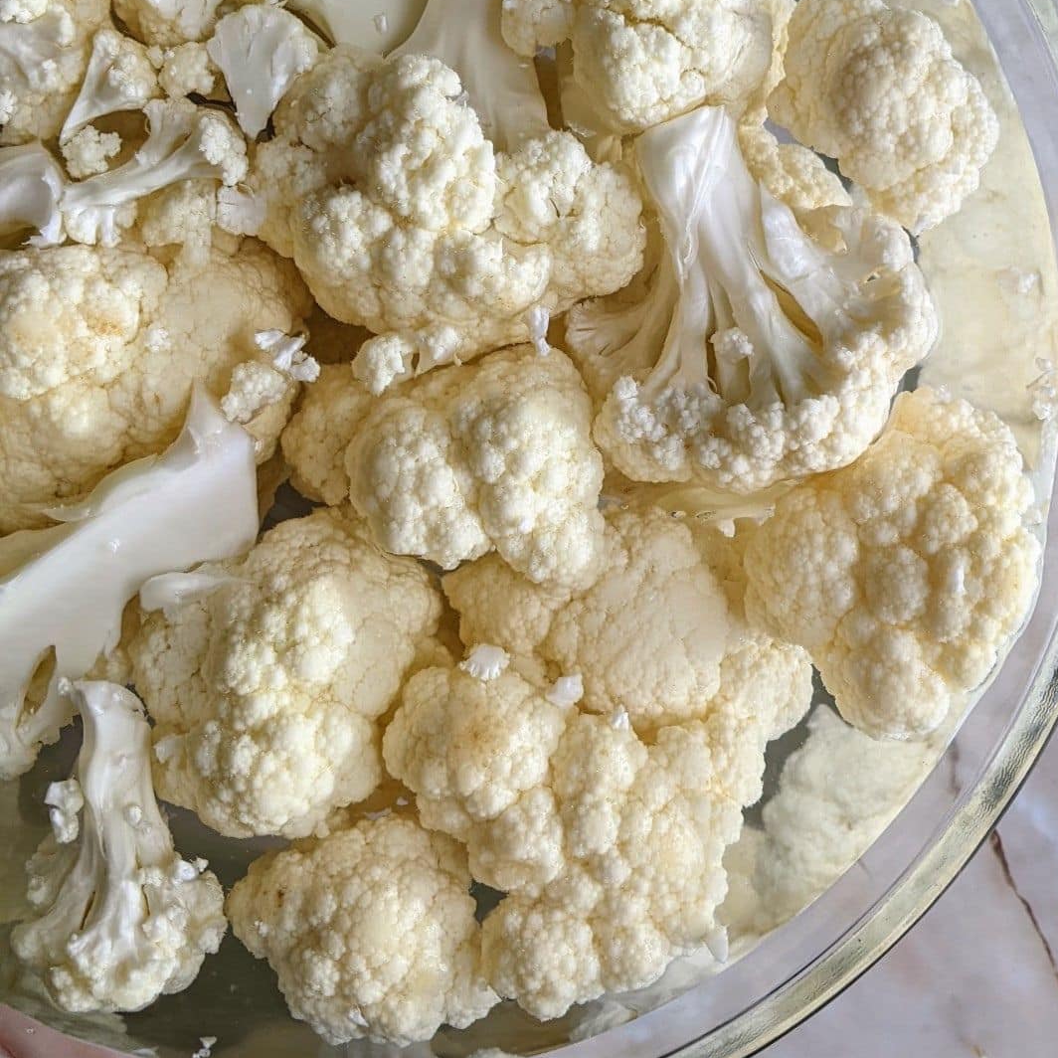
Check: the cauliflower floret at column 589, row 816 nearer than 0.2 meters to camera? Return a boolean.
false
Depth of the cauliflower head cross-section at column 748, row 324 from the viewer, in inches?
Around 12 inches.
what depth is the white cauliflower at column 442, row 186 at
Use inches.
The depth is 12 inches.
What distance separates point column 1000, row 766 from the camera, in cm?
Roughly 35 centimeters.
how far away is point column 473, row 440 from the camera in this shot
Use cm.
About 30 centimeters.
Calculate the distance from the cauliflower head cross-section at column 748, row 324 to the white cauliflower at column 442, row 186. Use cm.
The distance is about 5 centimeters.
